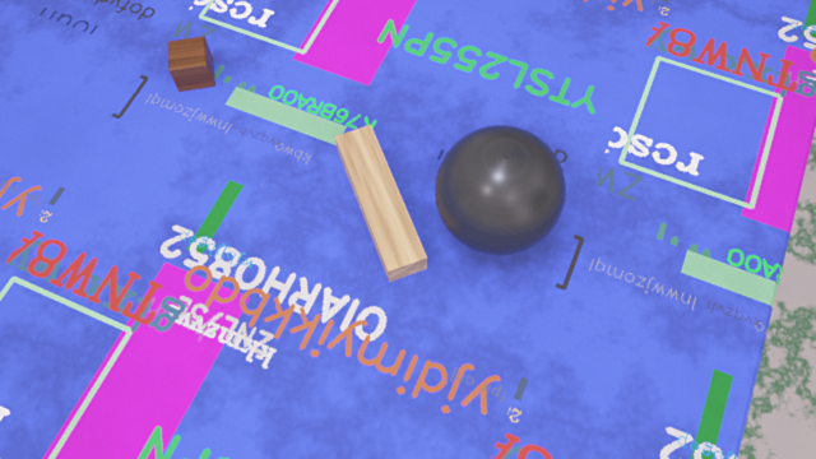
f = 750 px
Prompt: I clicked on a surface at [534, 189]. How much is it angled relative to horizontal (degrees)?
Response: 36

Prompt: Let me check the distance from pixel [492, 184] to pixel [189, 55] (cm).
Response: 17

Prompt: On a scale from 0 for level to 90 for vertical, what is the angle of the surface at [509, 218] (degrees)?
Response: 52

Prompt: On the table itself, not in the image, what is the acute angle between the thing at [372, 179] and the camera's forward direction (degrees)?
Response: 19

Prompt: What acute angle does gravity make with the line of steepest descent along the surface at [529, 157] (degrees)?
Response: 69

